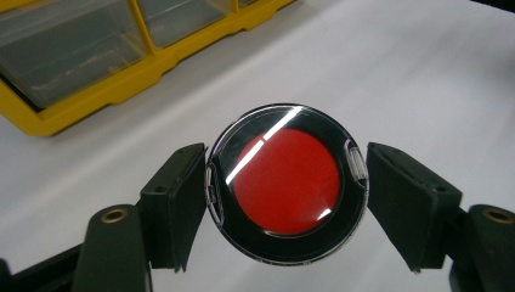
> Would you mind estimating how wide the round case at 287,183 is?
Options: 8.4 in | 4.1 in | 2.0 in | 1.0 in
2.0 in
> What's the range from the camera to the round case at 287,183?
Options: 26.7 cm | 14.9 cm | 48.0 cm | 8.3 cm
8.3 cm
